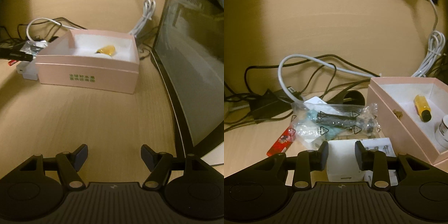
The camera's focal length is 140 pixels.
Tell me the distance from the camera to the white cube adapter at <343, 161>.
13.7cm.
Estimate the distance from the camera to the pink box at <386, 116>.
20.0cm.
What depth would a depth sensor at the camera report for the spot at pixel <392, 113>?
17.9cm.
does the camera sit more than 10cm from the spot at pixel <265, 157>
Yes.
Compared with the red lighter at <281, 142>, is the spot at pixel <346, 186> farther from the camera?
No.
